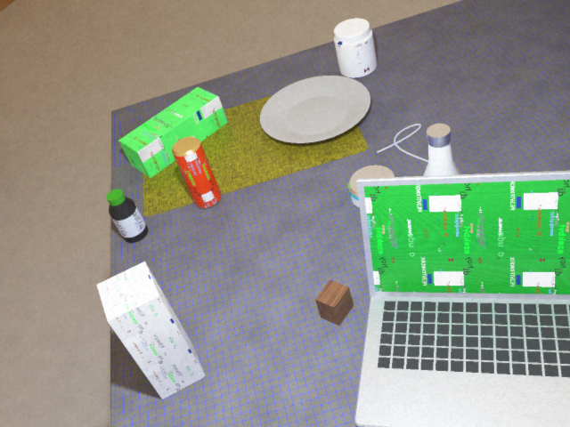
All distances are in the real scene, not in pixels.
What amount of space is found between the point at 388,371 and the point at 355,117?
22.53 inches

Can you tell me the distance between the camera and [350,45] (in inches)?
52.03

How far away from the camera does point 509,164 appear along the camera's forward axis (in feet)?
3.565

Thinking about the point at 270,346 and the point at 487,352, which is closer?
the point at 487,352

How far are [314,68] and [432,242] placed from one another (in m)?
0.700

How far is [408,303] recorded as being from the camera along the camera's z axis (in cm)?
91.2

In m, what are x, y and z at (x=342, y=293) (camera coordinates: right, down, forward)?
(0.083, 0.115, 0.913)

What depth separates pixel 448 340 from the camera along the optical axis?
85.5 centimetres

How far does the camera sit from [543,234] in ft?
2.703

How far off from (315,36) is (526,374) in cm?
229.9

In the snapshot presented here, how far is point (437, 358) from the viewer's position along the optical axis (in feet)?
2.755

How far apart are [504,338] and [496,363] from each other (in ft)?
0.132

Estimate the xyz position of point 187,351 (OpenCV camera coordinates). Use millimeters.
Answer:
(-134, 190, 870)

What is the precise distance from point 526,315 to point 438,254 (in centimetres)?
14.1

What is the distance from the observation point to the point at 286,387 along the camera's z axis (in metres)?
0.875

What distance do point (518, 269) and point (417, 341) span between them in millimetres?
168

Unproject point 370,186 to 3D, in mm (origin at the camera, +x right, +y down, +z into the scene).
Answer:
(115, -37, 856)

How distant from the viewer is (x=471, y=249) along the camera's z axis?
0.860 metres

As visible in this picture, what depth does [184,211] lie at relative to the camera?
3.916ft
